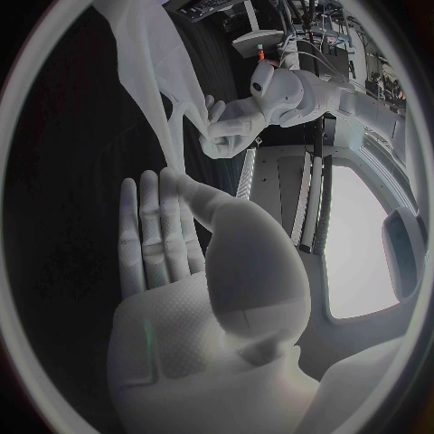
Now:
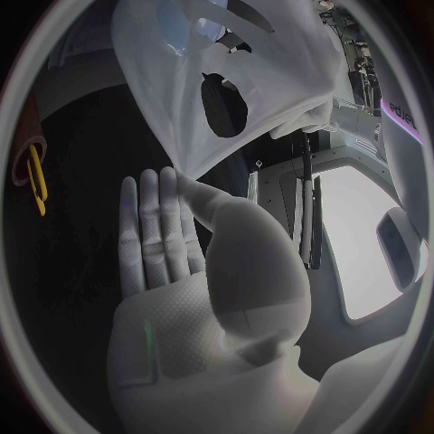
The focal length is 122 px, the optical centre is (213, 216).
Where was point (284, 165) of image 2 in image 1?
[284, 148]
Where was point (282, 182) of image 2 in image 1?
[280, 165]
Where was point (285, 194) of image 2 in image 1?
[281, 178]
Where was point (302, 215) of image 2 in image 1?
[308, 192]
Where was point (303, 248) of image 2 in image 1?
[306, 229]
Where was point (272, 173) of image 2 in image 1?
[271, 153]
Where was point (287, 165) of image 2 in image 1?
[287, 150]
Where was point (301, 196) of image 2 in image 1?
[308, 172]
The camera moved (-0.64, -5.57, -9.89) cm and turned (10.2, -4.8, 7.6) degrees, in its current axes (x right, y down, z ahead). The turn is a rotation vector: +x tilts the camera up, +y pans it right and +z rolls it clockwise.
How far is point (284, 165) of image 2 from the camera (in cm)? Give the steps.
Match in image 1: (284, 148)
Lens distortion: too large to triangulate
Depth ≈ 267.5 cm
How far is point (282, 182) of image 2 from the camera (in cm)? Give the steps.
Match in image 1: (280, 165)
Lens distortion: too large to triangulate
Depth ≈ 239.5 cm
